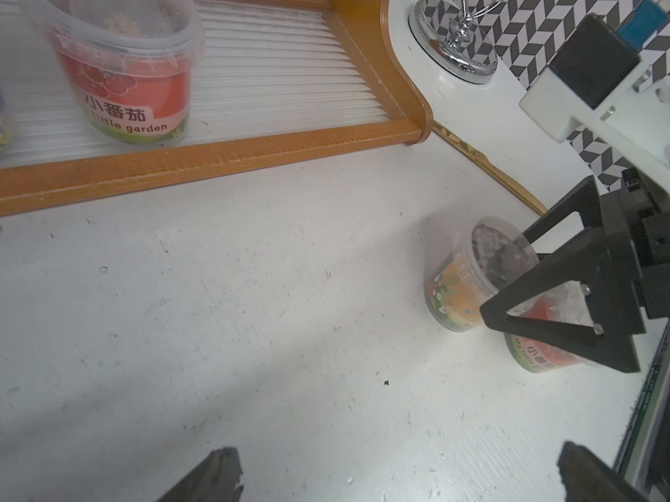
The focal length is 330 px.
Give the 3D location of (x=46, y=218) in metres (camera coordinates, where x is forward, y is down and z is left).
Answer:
(0.206, -0.015, 0.151)

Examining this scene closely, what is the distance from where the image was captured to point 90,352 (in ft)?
0.59

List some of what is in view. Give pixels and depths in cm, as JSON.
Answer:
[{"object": "seed container", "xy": [457, 289], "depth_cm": 22.8}]

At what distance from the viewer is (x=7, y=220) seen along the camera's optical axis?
19.9 cm

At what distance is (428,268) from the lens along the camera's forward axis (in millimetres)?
277

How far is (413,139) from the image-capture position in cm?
33.7

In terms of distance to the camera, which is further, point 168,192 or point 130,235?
point 168,192

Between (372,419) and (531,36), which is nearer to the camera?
(372,419)

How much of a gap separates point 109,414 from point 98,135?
0.15 metres

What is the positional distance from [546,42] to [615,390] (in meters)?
0.55

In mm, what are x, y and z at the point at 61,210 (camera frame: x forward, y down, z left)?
(210, -20, 147)

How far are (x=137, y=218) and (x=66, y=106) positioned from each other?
0.08 m

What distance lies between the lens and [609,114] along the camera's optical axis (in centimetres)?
14.5

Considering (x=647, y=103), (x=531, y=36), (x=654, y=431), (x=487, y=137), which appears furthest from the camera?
(x=531, y=36)

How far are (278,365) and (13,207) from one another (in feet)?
0.48

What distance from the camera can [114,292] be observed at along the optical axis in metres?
0.20

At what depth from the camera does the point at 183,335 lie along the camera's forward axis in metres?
0.20

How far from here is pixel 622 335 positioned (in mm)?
140
